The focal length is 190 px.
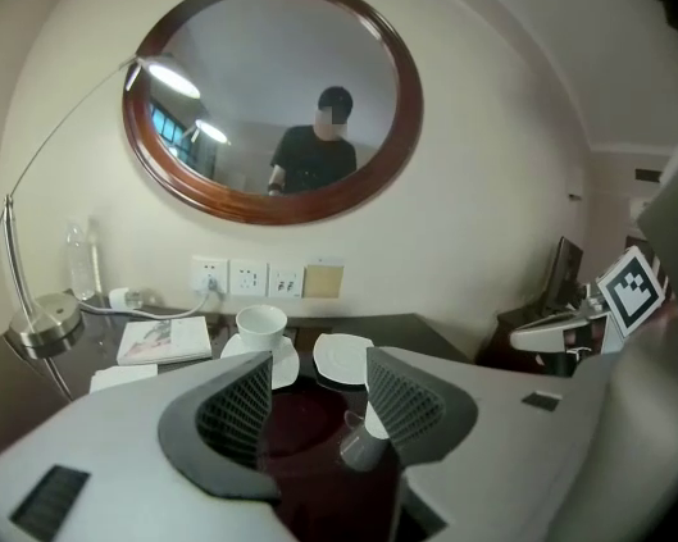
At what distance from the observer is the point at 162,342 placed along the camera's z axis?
267 mm

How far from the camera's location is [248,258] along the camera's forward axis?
432mm

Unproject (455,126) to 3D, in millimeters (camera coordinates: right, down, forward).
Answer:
(406, -473, 504)

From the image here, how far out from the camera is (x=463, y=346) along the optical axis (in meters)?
0.894

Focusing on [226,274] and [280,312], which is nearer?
[280,312]

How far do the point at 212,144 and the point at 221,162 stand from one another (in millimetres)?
48

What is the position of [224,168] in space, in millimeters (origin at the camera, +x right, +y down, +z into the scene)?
(-244, -221, 341)

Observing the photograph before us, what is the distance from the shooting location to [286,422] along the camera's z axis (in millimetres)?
235

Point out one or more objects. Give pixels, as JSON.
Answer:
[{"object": "cup", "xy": [362, 445]}]

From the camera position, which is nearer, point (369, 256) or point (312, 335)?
point (312, 335)

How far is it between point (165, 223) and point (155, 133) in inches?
8.42

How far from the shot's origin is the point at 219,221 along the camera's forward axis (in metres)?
0.384

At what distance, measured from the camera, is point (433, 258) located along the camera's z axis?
62.3cm

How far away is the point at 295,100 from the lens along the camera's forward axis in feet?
1.118

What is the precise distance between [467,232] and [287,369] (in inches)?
28.46

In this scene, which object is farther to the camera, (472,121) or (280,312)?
(472,121)

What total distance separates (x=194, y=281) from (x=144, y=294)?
16.0 centimetres

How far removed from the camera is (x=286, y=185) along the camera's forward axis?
396mm
